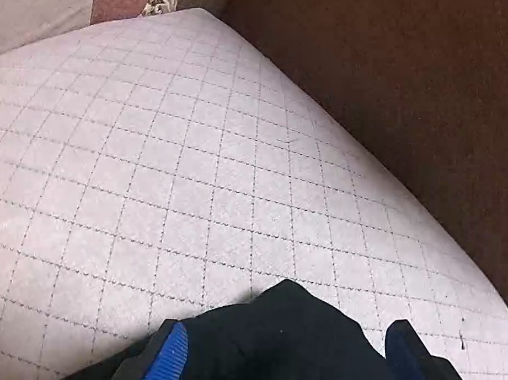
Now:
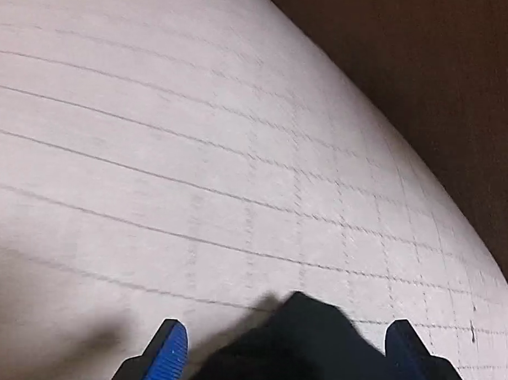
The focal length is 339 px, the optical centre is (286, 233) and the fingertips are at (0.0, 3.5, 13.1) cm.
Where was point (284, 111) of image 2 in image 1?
[281, 158]
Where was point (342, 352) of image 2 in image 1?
[336, 347]
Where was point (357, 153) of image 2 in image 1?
[346, 191]
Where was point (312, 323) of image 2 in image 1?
[305, 316]
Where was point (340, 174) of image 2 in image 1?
[329, 208]
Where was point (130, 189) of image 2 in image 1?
[154, 222]
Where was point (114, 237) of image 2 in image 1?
[139, 258]
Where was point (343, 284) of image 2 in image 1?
[332, 296]
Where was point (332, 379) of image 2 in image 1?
[322, 371]
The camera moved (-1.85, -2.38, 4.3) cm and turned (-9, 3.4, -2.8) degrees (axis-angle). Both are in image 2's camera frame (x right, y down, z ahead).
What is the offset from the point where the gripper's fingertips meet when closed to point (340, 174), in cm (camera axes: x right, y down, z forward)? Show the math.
Match in image 1: (329, 208)
Lens distortion: small
Without the rotation = (329, 208) rotated by (9, -3.4, 2.8) degrees = (312, 155)
Shift in x = 312 − 340 = -28 px
Pixels from centre = 312 − 286 = 26 px
Depth = (focal length × move right − pixels from centre × move ahead) ÷ shift = (339 × (-1.85) − 26 × 4.3) ÷ (-28) = (-627.15 − 111.8) ÷ (-28) = -738.95 ÷ (-28) = 26.4 cm
Right of the camera = (x − centre x) × depth ÷ focal length = (340 − 286) × 26.4 ÷ 339 = 4.2 cm
Down from the camera = (y − centre y) × depth ÷ focal length = (174 − 233) × 26.4 ÷ 339 = -4.6 cm
From the fingertips = (right, down, depth) − fingertips = (4.2, -4.6, 26.4) − (0.0, 3.5, 13.1) = (4.2, -8.1, 13.3) cm
Between the fingers? no
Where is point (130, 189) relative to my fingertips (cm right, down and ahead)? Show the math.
Match in image 1: (154, 222)
Lens distortion: large, but it has little effect on this depth
Without the rotation = (154, 222) rotated by (9, -3.4, 2.8) degrees = (129, 160)
Shift in y = 160 − 189 = -29 px
Pixels from centre = 160 − 233 = -73 px
Depth = (focal length × move down − pixels from centre × move ahead) ÷ shift = (339 × (-2.38) − (-73) × 4.3) ÷ (-29) = (-806.82 − (-313.9)) ÷ (-29) = -492.92 ÷ (-29) = 17.0 cm
Right of the camera ≈ -8.5 cm
Down from the camera ≈ -2.4 cm
From the fingertips = (right, down, depth) − fingertips = (-8.5, -2.4, 17.0) − (0.0, 3.5, 13.1) = (-8.5, -5.9, 3.9) cm
Between the fingers? no
